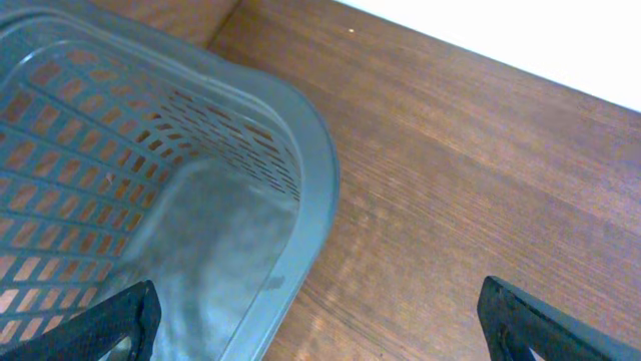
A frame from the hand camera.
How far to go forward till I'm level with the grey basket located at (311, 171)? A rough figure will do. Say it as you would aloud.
Eight centimetres.

